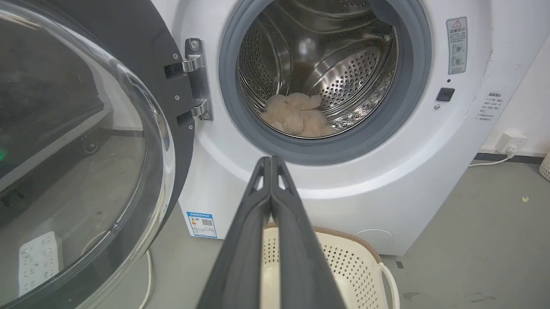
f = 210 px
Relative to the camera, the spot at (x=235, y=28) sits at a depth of 314 millimetres.
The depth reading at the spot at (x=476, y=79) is 305 millimetres.
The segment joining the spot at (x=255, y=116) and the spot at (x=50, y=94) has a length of 317 millimetres.
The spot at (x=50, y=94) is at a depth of 186 millimetres.
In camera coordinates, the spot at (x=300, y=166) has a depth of 450 millimetres.
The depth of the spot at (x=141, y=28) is 237 millimetres.
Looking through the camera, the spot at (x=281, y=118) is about 574 millimetres away.
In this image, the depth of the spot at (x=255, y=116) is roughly 453 millimetres.
